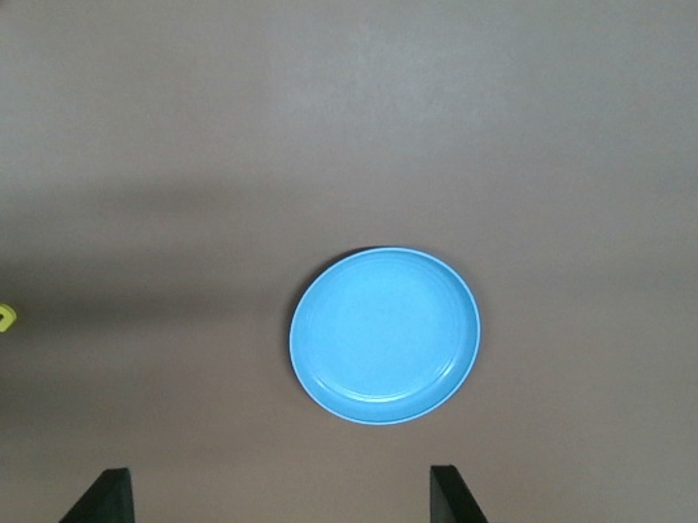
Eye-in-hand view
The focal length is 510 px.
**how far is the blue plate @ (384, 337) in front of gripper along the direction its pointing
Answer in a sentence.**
The blue plate @ (384, 337) lies ahead of the gripper tips, along the gripper axis, by 37.1 cm.

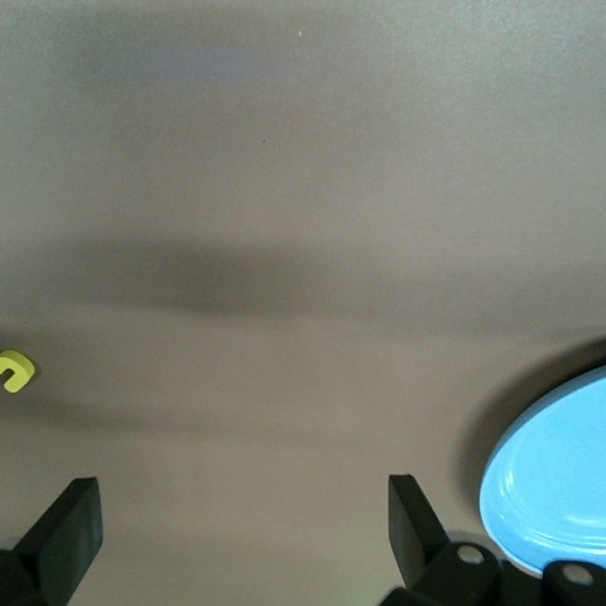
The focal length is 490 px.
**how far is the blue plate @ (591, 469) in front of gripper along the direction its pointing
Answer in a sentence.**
The blue plate @ (591, 469) lies ahead of the gripper tips, along the gripper axis, by 13.3 cm.

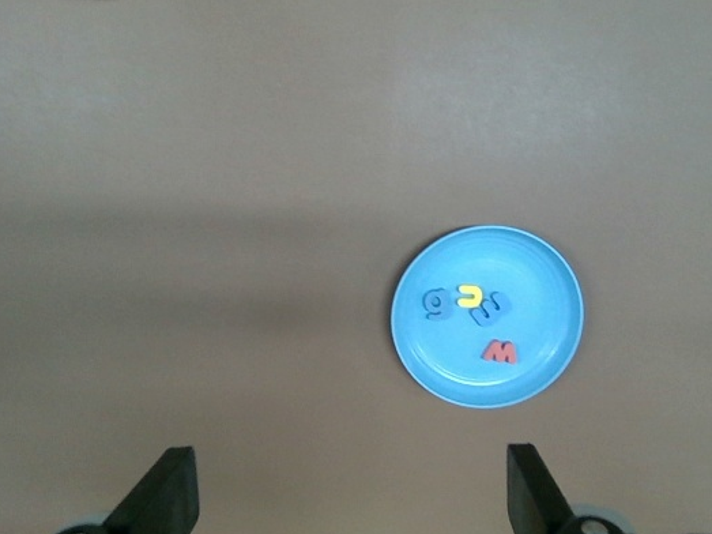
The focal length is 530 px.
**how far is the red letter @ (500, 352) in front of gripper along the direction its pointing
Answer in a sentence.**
The red letter @ (500, 352) lies ahead of the gripper tips, along the gripper axis, by 39.3 cm.

